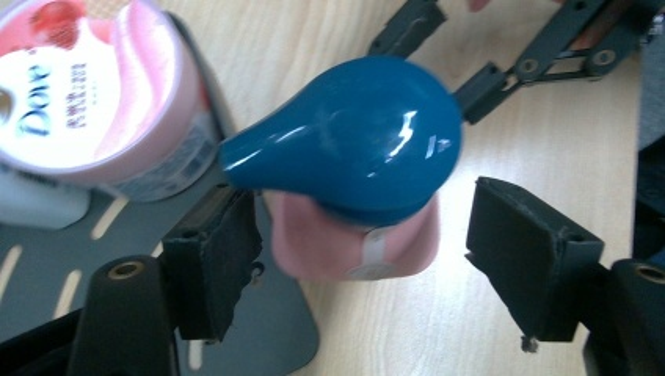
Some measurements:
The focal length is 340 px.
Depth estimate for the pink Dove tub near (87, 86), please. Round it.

15 cm

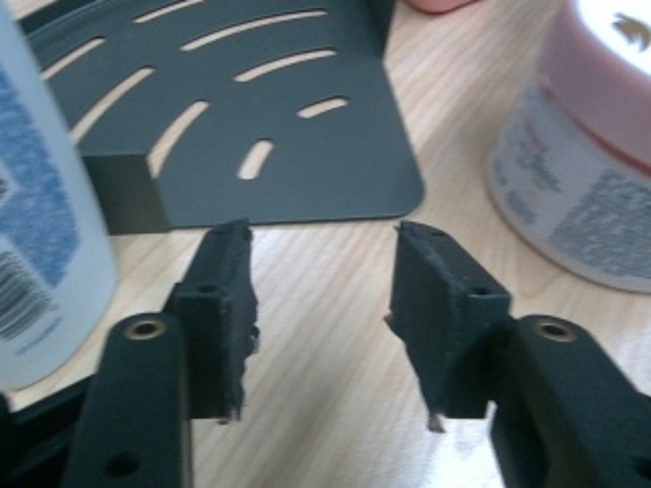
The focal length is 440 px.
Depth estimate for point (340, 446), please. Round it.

12 cm

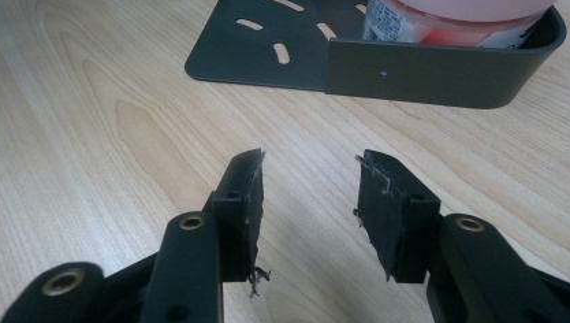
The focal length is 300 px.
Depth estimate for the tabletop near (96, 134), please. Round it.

18 cm

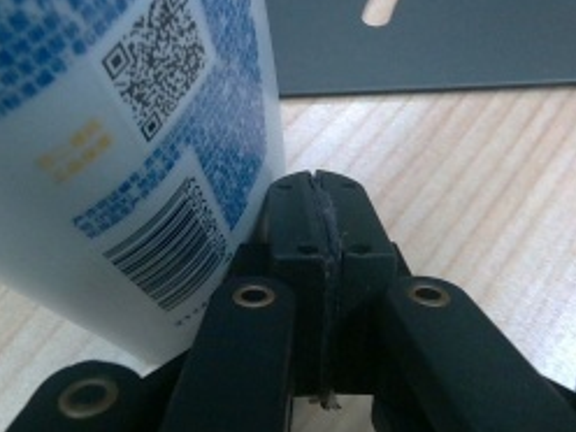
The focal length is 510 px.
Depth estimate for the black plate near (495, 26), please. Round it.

13 cm

